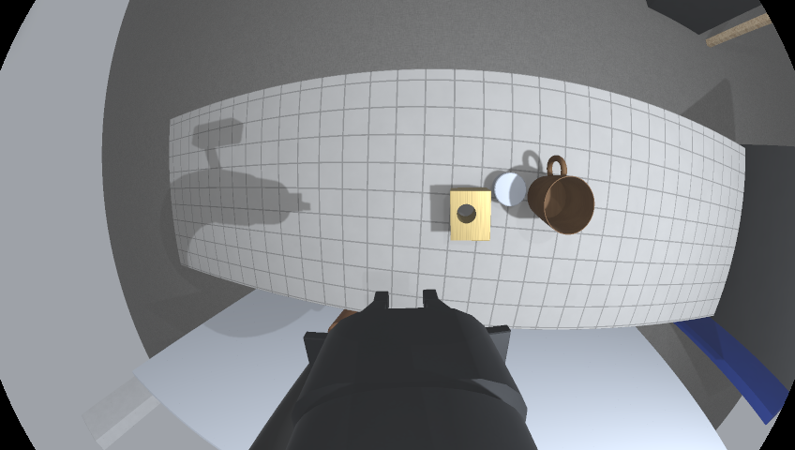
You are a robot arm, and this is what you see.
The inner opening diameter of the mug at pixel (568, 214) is 3.3 in.
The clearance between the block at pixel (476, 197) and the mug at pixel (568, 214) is 2.9 in.
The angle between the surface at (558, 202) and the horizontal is 0°.
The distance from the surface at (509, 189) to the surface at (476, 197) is 2.6 in.
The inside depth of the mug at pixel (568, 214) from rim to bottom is 4.1 in.
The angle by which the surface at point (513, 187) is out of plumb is 90°.
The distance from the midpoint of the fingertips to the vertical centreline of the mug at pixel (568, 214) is 7.9 in.
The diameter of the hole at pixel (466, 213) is 1.2 in.
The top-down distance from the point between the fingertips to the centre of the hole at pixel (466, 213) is 1.9 in.
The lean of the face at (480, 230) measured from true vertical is 90°.
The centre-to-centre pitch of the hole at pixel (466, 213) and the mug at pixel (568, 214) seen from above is 6.1 in.
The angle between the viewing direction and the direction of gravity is 18°.
